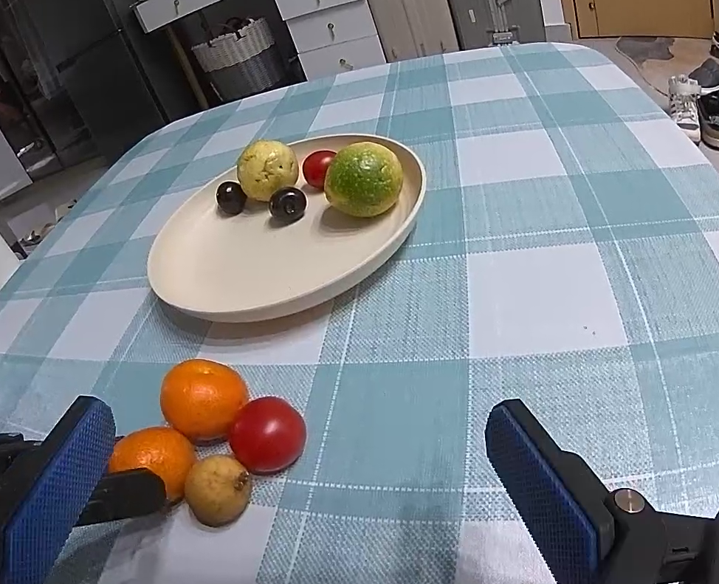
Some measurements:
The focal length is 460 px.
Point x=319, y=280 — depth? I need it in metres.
About 0.266 m from the camera.
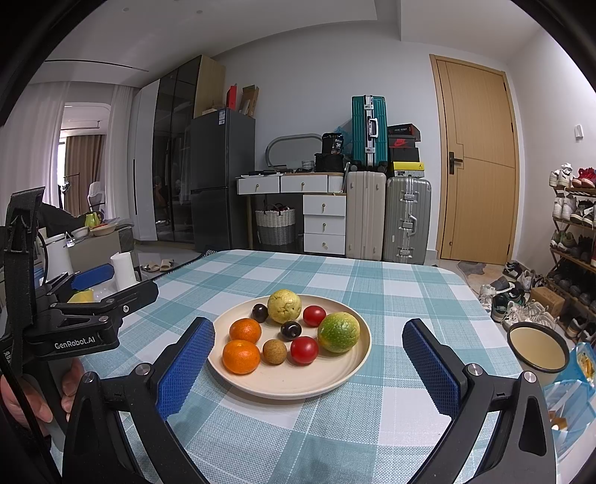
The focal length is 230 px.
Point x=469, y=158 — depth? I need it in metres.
About 1.660 m from the camera.
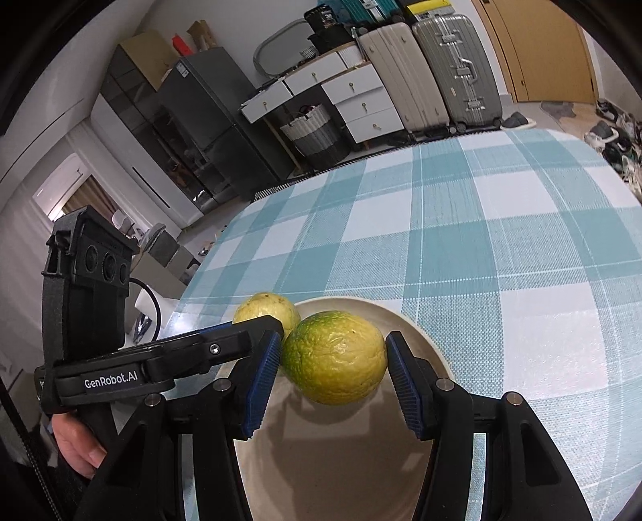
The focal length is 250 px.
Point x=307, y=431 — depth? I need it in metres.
About 0.146 m from the camera.
